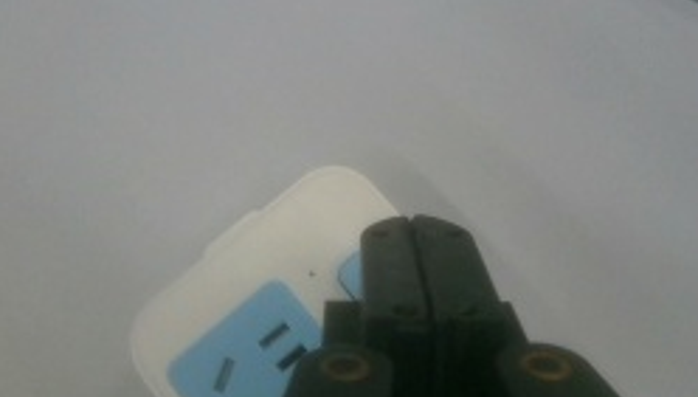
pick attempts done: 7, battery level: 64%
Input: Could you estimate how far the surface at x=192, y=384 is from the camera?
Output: 13.8 cm
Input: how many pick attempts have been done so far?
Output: 7 pick attempts have been done so far.
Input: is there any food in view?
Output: no, none in view
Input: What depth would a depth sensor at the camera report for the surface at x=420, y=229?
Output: 12.2 cm
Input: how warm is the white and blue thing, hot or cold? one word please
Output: unknown
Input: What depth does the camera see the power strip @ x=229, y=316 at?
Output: 14.1 cm
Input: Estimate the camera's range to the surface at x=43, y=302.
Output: 17.4 cm
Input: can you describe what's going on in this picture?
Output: a dark two-fingered gripper reaches in from the bottom, with its fingers closed together. beneath it is a white power strip with rounded corners and light blue socket areas, partly cut off by the bottom edge. the rest is a plain greyish surface, and the photo is a bit blurry.
